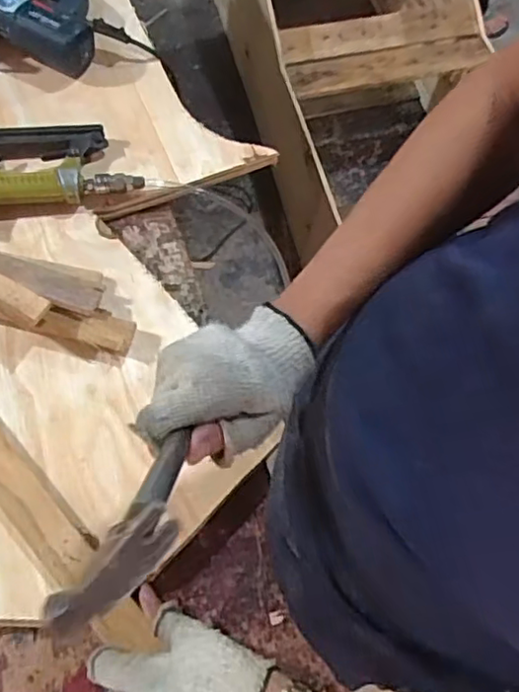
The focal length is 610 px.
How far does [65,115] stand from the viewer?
0.707 m

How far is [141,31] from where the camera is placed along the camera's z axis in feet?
2.536

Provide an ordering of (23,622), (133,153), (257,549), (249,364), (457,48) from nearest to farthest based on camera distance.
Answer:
(249,364) → (23,622) → (257,549) → (133,153) → (457,48)

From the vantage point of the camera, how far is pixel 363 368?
419 millimetres

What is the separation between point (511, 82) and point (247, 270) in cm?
112.6

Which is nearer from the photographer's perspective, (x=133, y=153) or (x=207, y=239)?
(x=133, y=153)

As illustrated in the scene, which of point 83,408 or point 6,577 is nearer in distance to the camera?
point 6,577

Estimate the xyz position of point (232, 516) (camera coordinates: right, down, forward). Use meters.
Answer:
(-0.029, 0.157, 0.612)

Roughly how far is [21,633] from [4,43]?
26.03 inches

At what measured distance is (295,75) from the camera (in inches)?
51.48

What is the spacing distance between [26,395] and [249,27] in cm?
135.8

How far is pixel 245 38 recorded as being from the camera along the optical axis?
1.579m

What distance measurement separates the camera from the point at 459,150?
17.12 inches

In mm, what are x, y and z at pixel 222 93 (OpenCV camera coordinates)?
(-104, -726, 1674)

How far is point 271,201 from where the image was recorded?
1539 mm

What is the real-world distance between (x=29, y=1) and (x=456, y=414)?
0.698m

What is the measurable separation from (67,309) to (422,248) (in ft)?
1.147

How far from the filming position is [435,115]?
44.7cm

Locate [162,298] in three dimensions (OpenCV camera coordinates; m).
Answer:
(-0.105, -0.052, 0.651)

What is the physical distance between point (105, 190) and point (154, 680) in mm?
466

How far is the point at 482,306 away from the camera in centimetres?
34.2

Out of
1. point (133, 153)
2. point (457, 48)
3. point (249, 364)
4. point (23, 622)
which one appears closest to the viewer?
point (249, 364)

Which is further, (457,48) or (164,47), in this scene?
(164,47)
